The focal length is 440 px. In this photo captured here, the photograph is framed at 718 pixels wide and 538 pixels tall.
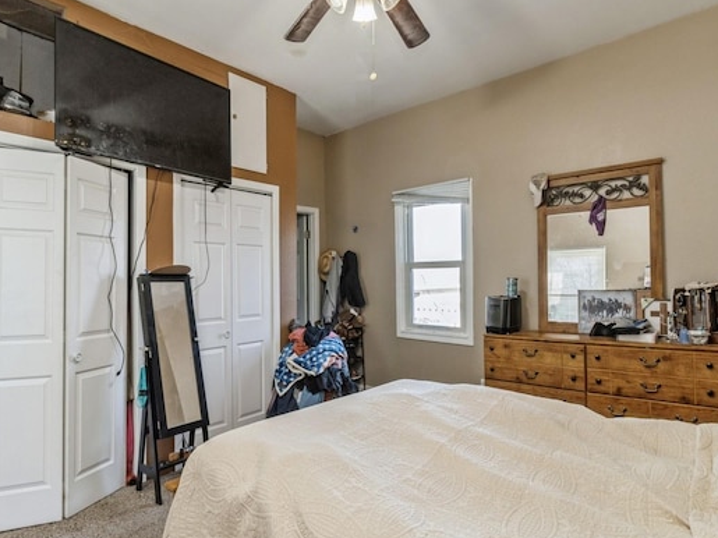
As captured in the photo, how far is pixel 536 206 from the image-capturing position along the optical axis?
3.48 m

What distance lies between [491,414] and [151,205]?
2498 millimetres

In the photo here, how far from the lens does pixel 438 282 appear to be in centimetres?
420

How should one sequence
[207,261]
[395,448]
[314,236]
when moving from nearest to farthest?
[395,448] < [207,261] < [314,236]

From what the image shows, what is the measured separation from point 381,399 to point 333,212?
333 cm

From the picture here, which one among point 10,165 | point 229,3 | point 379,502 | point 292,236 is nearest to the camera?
point 379,502

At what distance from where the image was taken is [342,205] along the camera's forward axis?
4.87 m

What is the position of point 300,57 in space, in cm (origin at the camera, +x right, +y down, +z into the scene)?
(-44, -156, 338)

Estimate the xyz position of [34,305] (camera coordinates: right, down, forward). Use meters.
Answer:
(-1.74, 0.20, 2.36)

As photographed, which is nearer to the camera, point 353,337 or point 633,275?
point 633,275

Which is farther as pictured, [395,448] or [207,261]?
[207,261]

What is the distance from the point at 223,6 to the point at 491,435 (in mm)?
2817

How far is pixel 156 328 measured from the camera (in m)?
2.79

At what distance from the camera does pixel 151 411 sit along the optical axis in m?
2.65

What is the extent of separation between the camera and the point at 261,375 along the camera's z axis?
3.64 metres

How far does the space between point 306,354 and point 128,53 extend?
2287 millimetres

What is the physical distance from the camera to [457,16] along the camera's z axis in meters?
2.87

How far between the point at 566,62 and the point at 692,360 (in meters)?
2.27

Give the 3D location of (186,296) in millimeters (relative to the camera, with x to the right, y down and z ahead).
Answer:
(-1170, 188, 2987)

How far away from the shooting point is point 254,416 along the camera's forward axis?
11.8ft

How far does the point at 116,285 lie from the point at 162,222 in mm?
524

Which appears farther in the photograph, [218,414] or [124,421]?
[218,414]

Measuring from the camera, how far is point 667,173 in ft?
9.71
